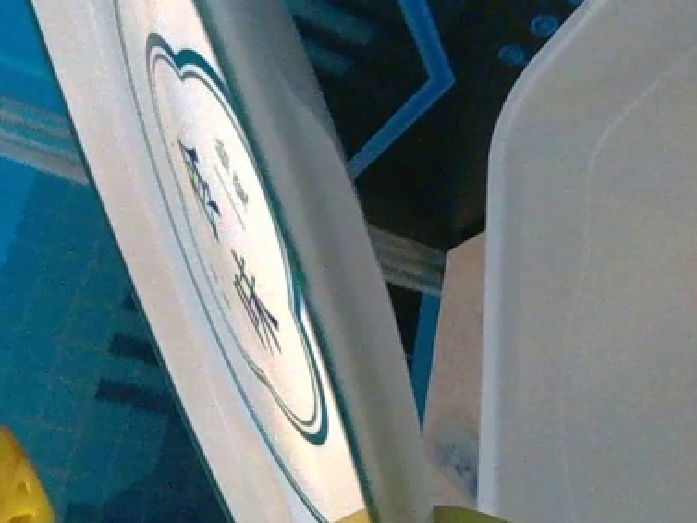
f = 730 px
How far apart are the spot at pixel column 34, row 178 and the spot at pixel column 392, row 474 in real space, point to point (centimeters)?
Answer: I'd say 70.7 centimeters.
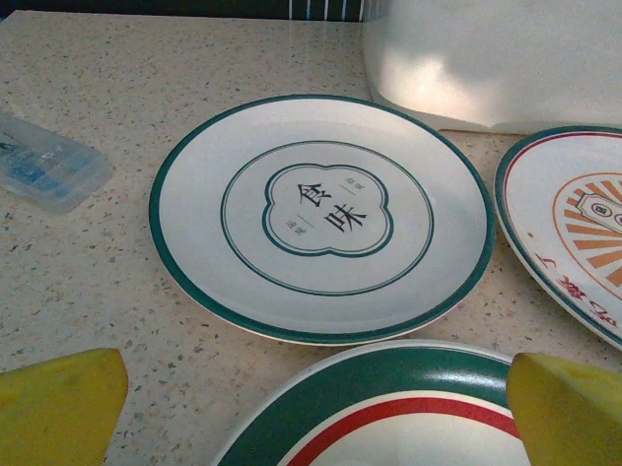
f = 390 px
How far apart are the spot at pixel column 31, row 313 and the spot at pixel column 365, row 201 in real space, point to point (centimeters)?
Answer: I'd say 17.7 centimeters.
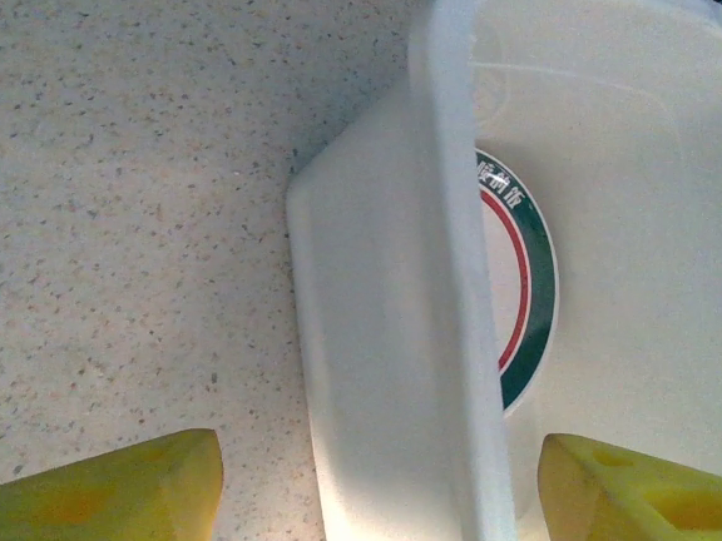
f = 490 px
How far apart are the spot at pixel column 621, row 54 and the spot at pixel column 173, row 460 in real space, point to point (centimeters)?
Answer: I'd say 23.1 centimeters.
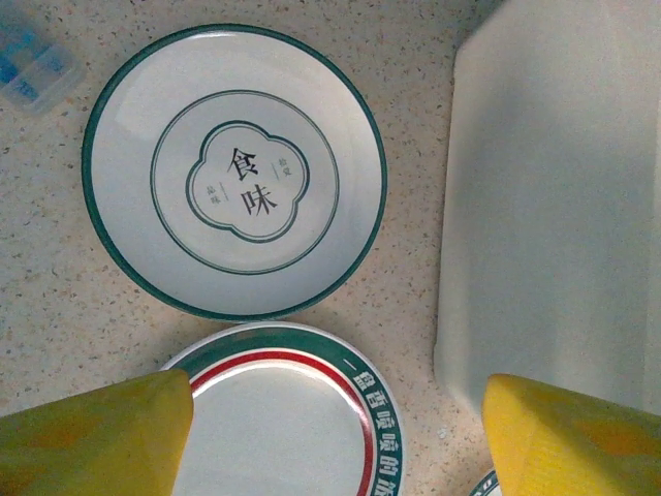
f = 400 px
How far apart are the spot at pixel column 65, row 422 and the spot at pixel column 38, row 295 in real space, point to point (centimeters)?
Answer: I'd say 19.6 centimeters.
